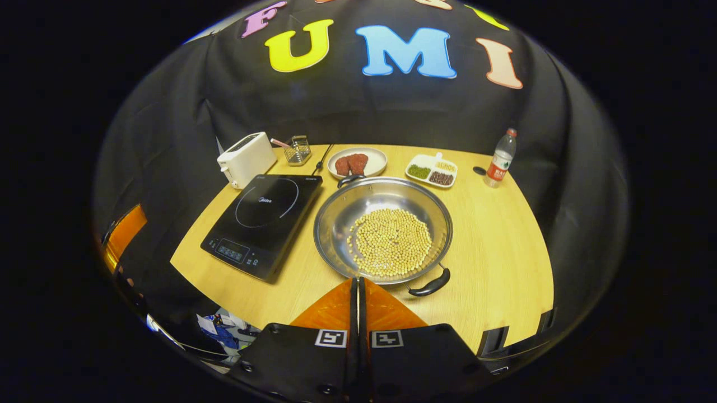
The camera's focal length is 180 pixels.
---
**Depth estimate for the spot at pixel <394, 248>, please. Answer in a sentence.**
The camera is separated from the spot at pixel <394, 248> by 350 millimeters.

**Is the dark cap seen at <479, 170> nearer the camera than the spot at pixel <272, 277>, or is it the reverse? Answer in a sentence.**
Of the dark cap seen at <479, 170> and the spot at pixel <272, 277>, the shallower in depth is the spot at pixel <272, 277>.

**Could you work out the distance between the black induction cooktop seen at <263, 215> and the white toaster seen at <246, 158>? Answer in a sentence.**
The white toaster seen at <246, 158> lies at a distance from the black induction cooktop seen at <263, 215> of about 297 millimeters.

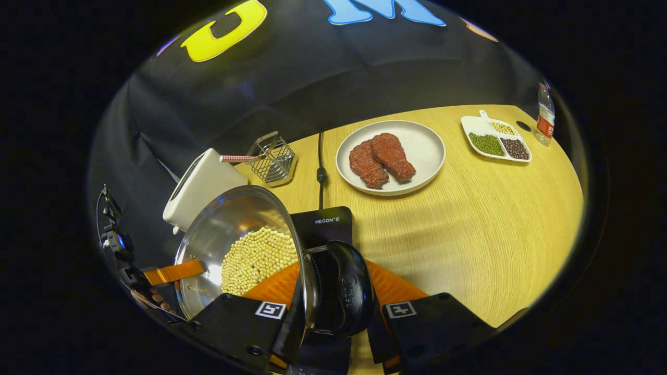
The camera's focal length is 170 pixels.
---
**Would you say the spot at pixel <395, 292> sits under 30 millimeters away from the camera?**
No.

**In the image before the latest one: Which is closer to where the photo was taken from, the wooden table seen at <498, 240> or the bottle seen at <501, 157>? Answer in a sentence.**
Out of the wooden table seen at <498, 240> and the bottle seen at <501, 157>, closest to the camera is the wooden table.

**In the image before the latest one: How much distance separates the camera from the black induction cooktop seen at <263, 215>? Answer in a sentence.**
The depth of the black induction cooktop seen at <263, 215> is 388 millimeters.

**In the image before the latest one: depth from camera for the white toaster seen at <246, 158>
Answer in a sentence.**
Seen from the camera, the white toaster seen at <246, 158> lies at a depth of 517 millimeters.

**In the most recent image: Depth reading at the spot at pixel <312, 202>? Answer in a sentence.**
From the lens, the spot at pixel <312, 202> is about 357 millimeters away.

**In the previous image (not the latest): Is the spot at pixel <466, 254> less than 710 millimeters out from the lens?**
Yes.

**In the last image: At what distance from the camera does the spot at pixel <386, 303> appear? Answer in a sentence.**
Looking through the camera, the spot at pixel <386, 303> is about 70 millimeters away.

